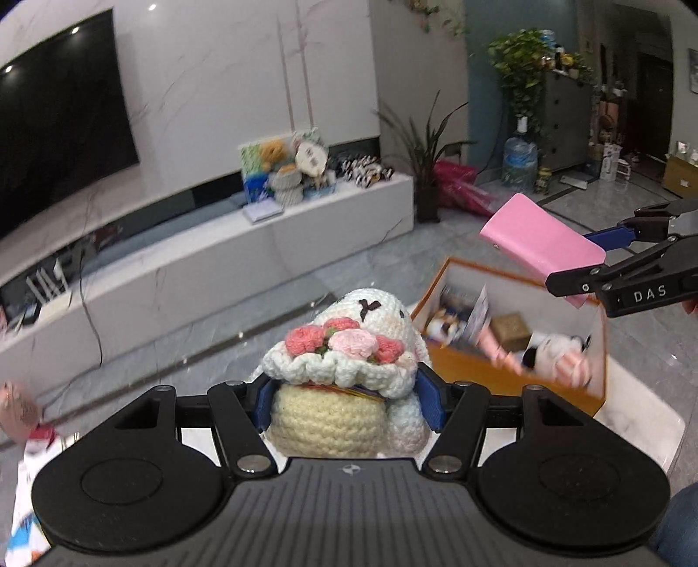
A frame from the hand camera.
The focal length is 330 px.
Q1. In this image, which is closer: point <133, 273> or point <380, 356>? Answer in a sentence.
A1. Point <380, 356> is closest.

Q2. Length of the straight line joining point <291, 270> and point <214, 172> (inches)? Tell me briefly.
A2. Around 22.5 in.

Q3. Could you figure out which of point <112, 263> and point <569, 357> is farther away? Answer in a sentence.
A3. Point <112, 263> sits farther back.

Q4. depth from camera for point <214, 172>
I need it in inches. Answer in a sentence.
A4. The depth is 50.5 in.

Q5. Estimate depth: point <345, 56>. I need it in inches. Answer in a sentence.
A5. It's roughly 50.5 in from the lens.

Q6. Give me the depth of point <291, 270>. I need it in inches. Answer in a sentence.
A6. Its depth is about 57.0 in.

